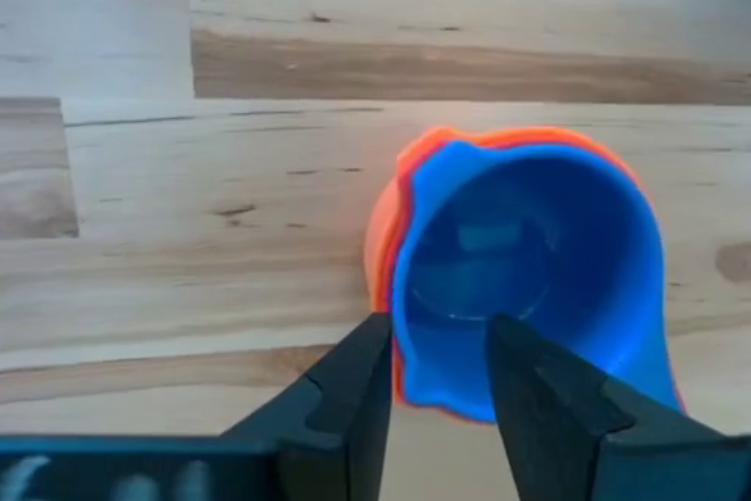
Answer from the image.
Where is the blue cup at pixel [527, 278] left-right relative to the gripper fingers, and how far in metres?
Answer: 0.035 right
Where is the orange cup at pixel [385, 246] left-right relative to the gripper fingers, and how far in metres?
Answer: 0.014 left
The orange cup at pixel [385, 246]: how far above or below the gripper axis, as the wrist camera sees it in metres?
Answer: 0.013 up
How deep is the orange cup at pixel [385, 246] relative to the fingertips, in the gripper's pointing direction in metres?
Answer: 0.022
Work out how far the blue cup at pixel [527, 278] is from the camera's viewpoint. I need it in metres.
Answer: 0.177
